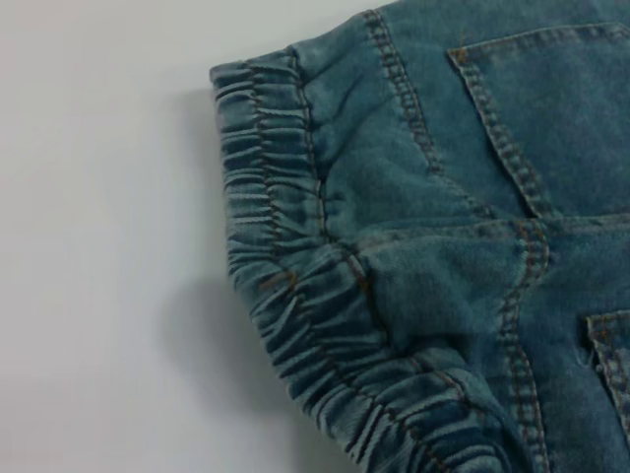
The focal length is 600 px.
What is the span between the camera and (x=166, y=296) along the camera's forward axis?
264mm

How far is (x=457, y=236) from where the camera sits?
0.277 meters

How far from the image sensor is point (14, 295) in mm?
256

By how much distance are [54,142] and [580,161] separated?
27.0 centimetres

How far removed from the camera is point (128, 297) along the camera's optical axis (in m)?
0.261

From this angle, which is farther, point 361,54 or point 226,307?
point 361,54

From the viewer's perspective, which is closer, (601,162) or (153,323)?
(153,323)

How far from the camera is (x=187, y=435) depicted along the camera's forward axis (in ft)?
0.786

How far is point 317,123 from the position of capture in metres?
0.298

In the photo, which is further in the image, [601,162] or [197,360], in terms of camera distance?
[601,162]

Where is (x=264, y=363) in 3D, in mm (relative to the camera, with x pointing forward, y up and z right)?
(256, -53, -19)

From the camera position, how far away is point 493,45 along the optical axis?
0.349 metres

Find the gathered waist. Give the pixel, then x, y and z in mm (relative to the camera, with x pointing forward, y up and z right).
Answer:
(285, 296), at (255, -24, -10)

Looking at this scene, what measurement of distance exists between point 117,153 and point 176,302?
83mm

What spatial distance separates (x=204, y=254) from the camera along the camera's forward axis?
0.274 meters

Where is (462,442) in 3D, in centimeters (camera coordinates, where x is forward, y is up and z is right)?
(23.0, -7.8, 5.8)

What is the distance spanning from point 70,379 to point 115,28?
191 mm

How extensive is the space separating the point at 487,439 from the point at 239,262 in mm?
124
